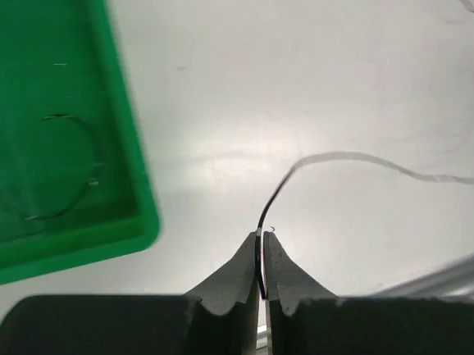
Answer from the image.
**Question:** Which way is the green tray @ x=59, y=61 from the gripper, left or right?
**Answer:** Left

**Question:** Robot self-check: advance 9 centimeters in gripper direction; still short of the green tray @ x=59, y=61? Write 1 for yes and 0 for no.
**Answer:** 1

